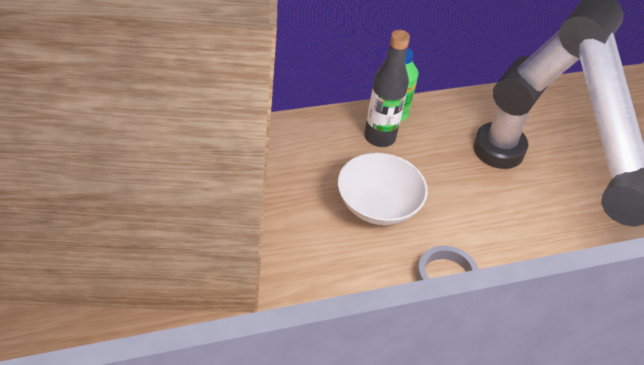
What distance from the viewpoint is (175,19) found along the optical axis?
2.861ft

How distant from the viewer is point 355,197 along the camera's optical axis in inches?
56.44

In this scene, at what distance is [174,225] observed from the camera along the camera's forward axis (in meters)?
1.110

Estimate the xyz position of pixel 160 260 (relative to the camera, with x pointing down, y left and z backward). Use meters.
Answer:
(0.108, 0.224, -1.166)

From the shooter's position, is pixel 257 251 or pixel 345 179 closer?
pixel 257 251

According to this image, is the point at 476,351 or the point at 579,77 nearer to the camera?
the point at 476,351

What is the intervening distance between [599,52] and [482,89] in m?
0.425

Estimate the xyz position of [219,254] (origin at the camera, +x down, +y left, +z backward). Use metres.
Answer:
(0.099, 0.141, -1.158)

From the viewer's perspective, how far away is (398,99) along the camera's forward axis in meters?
1.447

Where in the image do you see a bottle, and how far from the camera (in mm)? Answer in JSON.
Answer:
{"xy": [388, 93], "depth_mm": 1435}

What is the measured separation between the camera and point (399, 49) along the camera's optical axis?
1381 millimetres

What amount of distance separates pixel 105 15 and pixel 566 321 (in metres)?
0.558

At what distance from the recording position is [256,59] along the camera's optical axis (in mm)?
904

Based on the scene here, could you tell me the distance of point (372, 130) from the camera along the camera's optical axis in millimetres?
1509

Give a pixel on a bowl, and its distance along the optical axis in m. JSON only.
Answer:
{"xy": [382, 188], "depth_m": 1.456}

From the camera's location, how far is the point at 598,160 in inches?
61.41

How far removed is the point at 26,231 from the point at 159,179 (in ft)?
0.699

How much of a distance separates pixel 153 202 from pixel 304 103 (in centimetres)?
192.2

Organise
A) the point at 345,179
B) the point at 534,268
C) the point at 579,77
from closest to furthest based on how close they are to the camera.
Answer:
1. the point at 534,268
2. the point at 345,179
3. the point at 579,77
